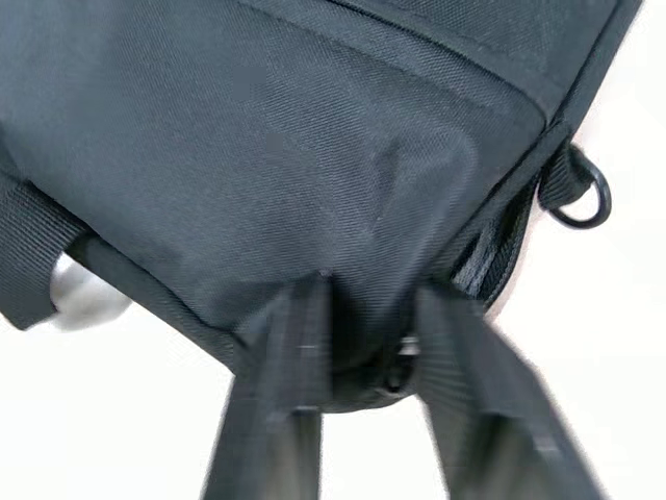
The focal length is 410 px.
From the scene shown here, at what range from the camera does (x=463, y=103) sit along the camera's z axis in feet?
0.297

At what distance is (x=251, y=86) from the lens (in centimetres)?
9.8

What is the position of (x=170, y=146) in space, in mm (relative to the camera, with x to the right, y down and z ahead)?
(-41, -25, 103)

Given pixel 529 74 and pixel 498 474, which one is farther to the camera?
pixel 529 74

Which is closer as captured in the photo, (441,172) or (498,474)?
(498,474)

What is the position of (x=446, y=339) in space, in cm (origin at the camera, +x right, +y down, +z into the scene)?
(2.0, 1.6, 7.0)

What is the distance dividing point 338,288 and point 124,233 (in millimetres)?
61

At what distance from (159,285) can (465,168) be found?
82mm

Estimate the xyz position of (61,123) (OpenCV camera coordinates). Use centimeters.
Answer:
(-7.7, -3.5, 11.5)

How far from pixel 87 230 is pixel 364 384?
0.091 metres

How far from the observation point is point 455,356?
67mm

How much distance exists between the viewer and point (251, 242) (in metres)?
0.098

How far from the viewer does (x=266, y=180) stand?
9.8cm

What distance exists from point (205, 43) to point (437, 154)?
65 millimetres

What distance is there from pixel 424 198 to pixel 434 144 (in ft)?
0.040

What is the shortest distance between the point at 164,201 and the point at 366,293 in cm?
5.6

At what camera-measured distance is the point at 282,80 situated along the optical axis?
0.316 ft

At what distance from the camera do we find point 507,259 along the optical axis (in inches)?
4.29

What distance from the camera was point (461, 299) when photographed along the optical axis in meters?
0.079

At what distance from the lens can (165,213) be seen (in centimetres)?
10.3

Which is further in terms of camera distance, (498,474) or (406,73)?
(406,73)
